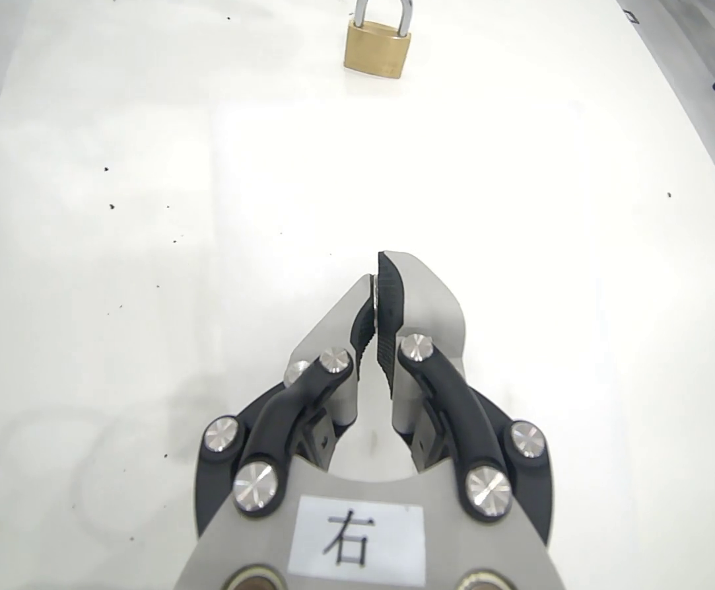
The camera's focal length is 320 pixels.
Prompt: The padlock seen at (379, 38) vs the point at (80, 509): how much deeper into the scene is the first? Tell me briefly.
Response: Roughly 6.0 cm.

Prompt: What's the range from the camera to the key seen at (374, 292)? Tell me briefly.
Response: Maybe 11.2 cm.

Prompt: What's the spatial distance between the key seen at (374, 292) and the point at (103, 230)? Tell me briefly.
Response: Around 17.1 cm.

